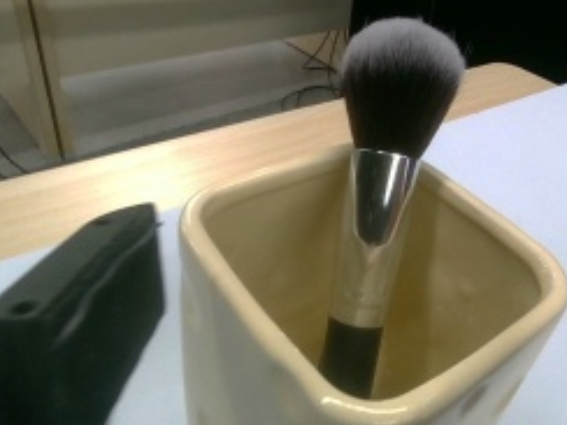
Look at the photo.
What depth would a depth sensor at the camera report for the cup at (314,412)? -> 9 cm
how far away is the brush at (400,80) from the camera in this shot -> 13 cm
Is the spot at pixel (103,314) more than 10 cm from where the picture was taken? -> no
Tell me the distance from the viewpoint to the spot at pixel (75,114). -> 150 cm
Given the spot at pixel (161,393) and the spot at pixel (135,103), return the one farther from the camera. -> the spot at pixel (135,103)
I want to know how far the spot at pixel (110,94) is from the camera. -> 160 cm
